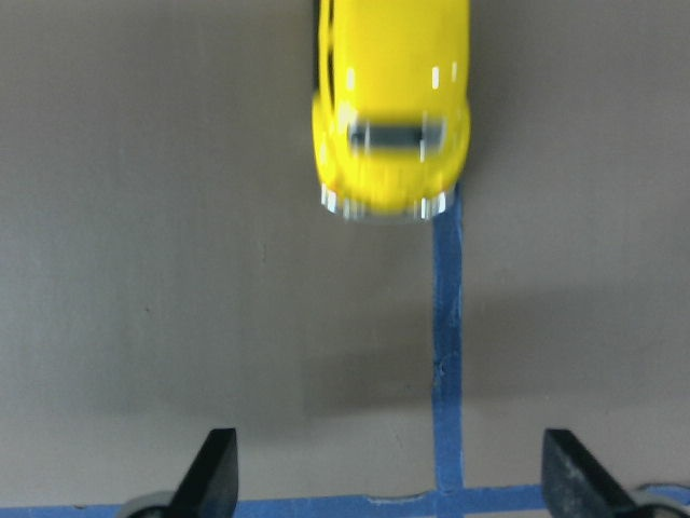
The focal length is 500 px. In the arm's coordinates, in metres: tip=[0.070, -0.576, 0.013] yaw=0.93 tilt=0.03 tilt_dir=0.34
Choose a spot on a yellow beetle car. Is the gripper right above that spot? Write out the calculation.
Yellow beetle car: at (391, 67)
Going straight down, the gripper lands at: (382, 419)
Error right in the picture ~ -0.001 m
Error up in the picture ~ 0.110 m
Picture right, in the arm's axes = (cos(yaw), sin(yaw)) = (cos(0.93), sin(0.93)) = (0.598, 0.802)
Picture up, in the arm's axes = (-sin(yaw), cos(yaw)) = (-0.802, 0.598)
Move = error right * picture right + error up * picture up = -0.001 * (0.598, 0.802) + 0.110 * (-0.802, 0.598) = (-0.089, 0.065) m
Goal = tip + move = (0.070, -0.576) + (-0.089, 0.065) = (-0.019, -0.511) m
Length of the move = sqrt((-0.089)**2 + 0.065**2) = 0.110 m
Lined up (within 0.02 m)? 0.110 >= 0.02, so no
